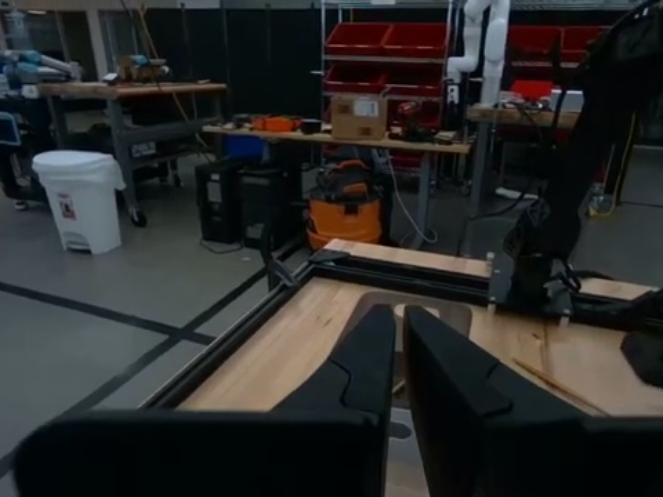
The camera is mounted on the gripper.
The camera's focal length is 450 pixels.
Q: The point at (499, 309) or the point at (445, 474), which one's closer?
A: point at (445, 474)
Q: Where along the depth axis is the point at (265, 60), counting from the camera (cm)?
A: 471.9
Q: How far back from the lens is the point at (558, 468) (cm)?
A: 4.0
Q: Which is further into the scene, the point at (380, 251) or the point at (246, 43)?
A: point at (246, 43)
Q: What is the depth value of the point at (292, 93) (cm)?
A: 481.3
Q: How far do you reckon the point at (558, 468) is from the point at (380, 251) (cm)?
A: 86.2
